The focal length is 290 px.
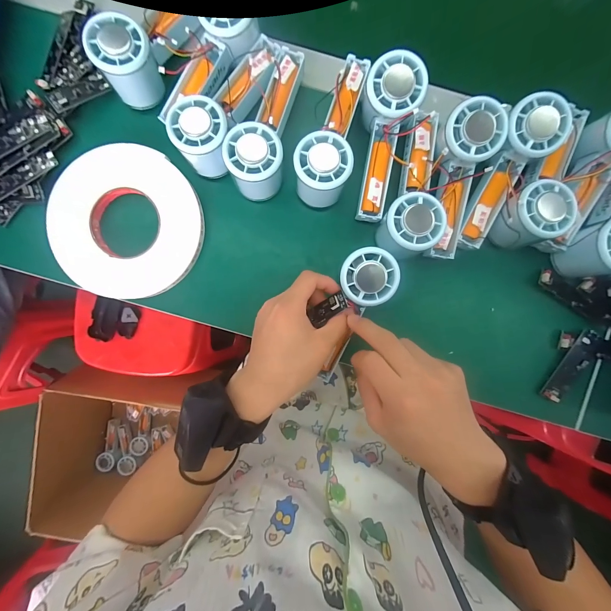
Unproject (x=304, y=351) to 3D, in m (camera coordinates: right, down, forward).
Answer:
(-0.001, 0.042, 0.261)

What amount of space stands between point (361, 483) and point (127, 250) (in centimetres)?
39.2

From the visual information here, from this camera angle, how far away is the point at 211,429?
0.784 ft

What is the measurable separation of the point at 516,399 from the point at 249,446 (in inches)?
13.50

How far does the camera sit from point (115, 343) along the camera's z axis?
2.101ft

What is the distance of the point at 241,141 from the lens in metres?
0.278

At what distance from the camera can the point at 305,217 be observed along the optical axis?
1.122 feet

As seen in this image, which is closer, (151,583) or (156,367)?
(151,583)

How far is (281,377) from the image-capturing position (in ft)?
0.834

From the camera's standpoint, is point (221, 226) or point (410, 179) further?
point (221, 226)

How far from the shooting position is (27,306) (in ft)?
2.186

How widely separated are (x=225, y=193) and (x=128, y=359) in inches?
19.91

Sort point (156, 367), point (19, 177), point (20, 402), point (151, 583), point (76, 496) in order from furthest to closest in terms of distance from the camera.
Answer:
point (76, 496), point (20, 402), point (156, 367), point (19, 177), point (151, 583)

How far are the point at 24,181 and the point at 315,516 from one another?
465 millimetres

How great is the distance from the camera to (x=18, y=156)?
323mm

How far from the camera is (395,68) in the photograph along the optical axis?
270 millimetres

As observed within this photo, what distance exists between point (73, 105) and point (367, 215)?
1.144ft

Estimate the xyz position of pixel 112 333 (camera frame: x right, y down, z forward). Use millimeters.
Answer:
(-428, 62, 637)

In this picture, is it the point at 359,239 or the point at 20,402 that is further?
the point at 20,402

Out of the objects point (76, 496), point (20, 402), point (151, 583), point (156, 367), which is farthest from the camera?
point (76, 496)

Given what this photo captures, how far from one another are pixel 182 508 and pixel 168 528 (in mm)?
20

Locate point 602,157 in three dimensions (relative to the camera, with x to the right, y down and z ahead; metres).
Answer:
(0.297, -0.148, 0.287)

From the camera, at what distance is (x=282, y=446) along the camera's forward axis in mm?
381
